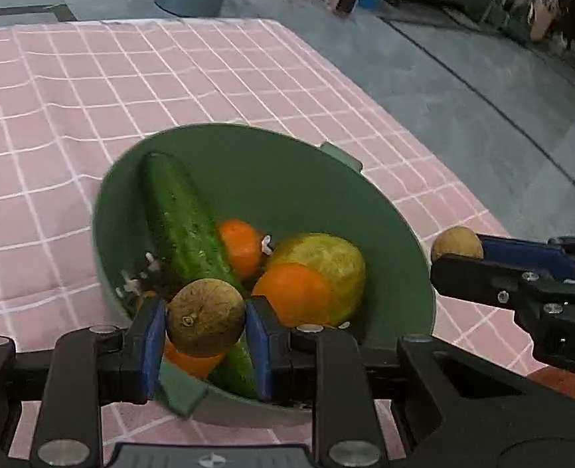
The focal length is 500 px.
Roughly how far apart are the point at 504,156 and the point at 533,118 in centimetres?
63.2

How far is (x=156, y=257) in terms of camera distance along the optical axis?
0.300 meters

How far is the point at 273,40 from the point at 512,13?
3.300 metres

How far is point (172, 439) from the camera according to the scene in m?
0.244

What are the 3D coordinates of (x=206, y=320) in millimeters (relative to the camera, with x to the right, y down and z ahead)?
(-26, 28, 158)

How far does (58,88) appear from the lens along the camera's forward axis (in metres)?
0.405

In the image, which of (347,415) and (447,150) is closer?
(347,415)

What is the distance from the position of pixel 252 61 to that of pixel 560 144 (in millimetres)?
1987

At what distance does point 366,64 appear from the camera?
5.826 feet

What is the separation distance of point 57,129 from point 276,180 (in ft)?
0.612

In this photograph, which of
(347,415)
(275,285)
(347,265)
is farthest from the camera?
(347,265)

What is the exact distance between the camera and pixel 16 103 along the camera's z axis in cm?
37.4

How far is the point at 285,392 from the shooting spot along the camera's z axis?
0.372 ft

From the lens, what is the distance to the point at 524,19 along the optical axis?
308.6cm

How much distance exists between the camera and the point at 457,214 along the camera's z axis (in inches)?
19.75

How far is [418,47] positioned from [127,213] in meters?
2.224

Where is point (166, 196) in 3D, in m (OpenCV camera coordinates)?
(-0.067, -0.021, 0.271)

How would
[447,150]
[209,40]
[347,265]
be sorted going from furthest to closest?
[447,150] → [209,40] → [347,265]

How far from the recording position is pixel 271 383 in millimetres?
113

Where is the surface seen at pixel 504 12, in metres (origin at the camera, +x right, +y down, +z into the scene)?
(1.650, -1.542, 3.134)

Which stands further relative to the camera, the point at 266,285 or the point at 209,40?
the point at 209,40

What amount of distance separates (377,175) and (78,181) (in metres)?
0.287
